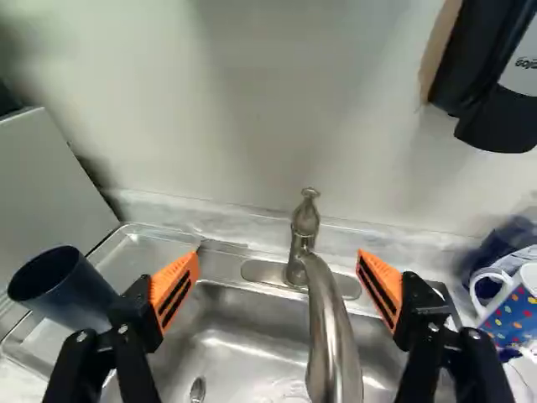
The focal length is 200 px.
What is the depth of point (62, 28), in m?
0.314
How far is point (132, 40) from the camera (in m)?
0.309
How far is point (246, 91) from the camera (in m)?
0.324
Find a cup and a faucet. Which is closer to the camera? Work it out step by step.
Cup: at (59, 285), depth ~ 24.7 cm
Faucet: at (334, 369), depth ~ 16.8 cm
Compare the depths: 16.8 < 24.7
Closer: faucet
